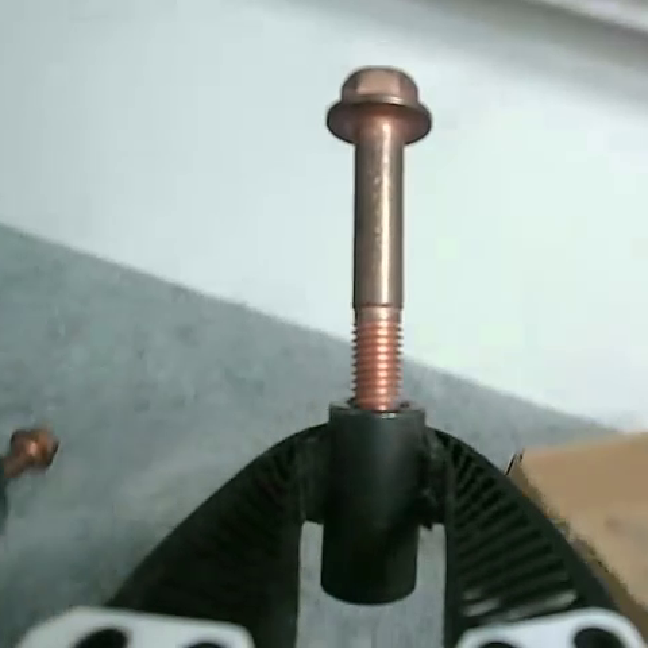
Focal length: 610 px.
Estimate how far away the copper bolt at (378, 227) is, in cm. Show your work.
Actual span ≈ 6.3 cm
Opposite edges: (378, 68), (378, 411)
Span in the image = 411 − 68 = 343 px
Distance = focal length × actual span / span in the image = 610 × 6.3 / 343 = 11.2 cm
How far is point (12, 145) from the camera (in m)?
0.449
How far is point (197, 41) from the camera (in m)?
0.390
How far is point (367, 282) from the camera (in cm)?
11.1
